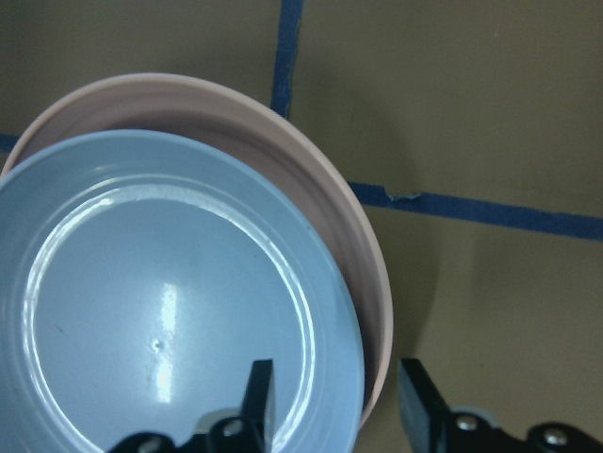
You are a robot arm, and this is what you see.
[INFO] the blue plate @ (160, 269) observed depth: 22 centimetres
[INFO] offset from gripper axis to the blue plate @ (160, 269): Left: 8 centimetres; up: 3 centimetres
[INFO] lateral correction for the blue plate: Left: 8 centimetres
